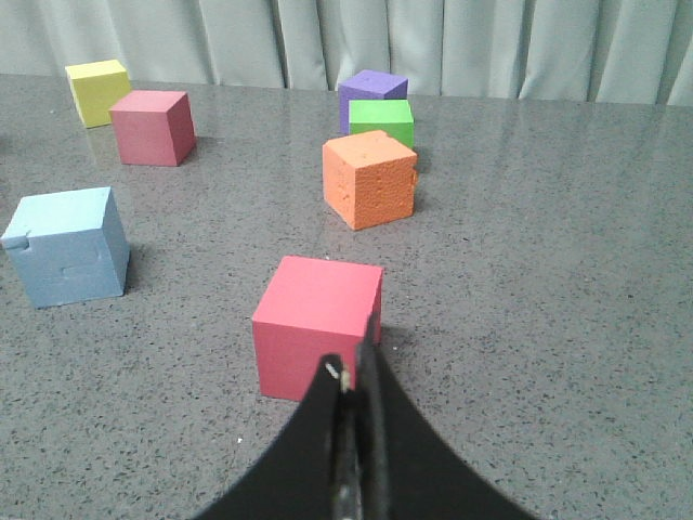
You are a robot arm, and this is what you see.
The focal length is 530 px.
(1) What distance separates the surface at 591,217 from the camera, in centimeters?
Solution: 47.9 cm.
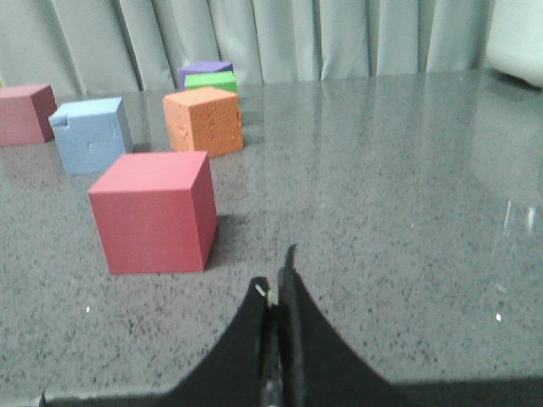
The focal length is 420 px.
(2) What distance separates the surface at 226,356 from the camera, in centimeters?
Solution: 7.6 cm.
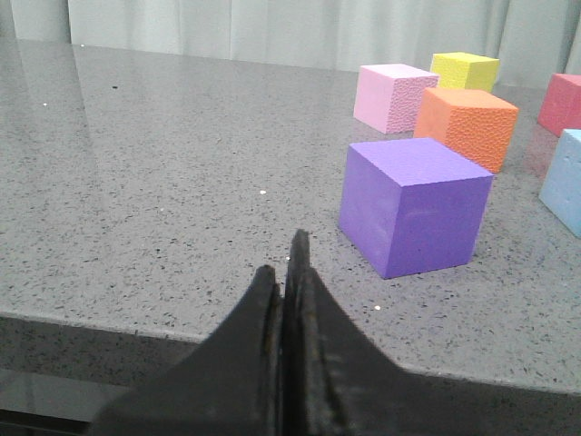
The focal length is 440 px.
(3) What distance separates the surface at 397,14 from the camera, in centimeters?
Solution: 71.8 cm.
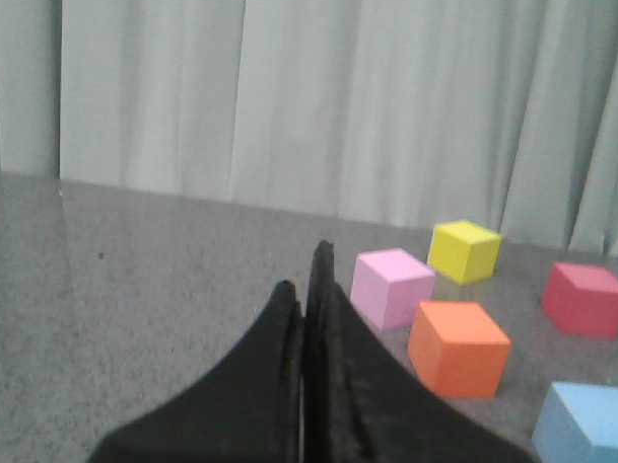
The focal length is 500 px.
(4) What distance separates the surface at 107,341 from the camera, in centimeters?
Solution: 46.2 cm.
